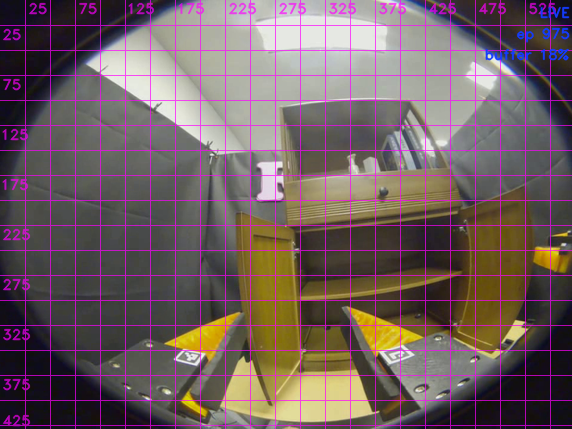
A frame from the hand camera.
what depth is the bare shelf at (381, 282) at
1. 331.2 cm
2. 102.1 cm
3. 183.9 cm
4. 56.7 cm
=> 4
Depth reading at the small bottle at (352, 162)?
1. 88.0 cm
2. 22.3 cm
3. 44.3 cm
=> 1
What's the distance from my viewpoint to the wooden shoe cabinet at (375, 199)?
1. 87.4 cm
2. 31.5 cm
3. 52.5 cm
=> 3
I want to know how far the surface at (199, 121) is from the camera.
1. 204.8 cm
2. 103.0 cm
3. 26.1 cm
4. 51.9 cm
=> 1
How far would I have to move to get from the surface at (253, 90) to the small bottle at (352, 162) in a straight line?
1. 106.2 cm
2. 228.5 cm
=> 2
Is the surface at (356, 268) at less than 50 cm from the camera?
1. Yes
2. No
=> 2
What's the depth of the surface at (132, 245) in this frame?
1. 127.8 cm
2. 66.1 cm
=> 2
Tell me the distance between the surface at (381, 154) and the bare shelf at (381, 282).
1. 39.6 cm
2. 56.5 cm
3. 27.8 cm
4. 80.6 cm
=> 4
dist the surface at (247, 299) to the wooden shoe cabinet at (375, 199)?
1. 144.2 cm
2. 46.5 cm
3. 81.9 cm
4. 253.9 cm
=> 2
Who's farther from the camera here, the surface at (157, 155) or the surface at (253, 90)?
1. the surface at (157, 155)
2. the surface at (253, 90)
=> 2
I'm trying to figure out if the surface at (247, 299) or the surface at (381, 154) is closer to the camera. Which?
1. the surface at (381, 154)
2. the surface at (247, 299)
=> 2
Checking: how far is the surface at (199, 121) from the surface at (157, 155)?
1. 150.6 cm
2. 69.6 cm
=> 1
